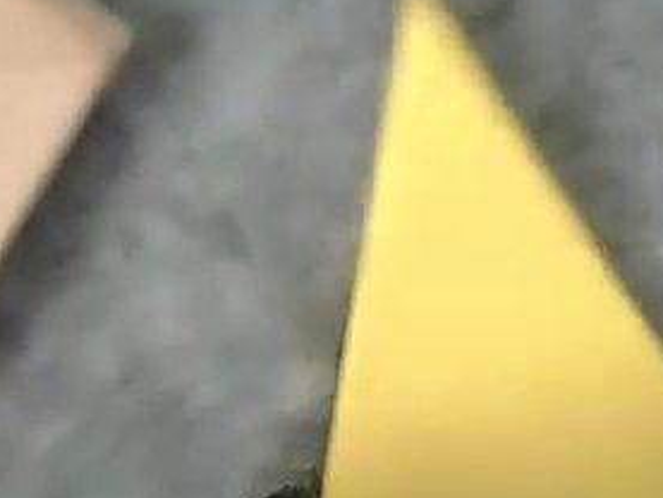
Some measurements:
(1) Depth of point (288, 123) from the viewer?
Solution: 10.3 centimeters.
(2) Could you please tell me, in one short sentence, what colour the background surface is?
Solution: The background surface is a mottled grey.
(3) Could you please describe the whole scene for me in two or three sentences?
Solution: A large, plain yellow triangular shape fills much of the right side of the photo, pointing towards the top. In the upper left, the corner of a pale pinkish or peach-coloured flat-looking object is partly in view. Both are seen against a mottled grey surface, and the picture is rather blurry.
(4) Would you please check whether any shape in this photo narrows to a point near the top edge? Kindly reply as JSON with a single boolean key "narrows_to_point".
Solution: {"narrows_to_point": true}
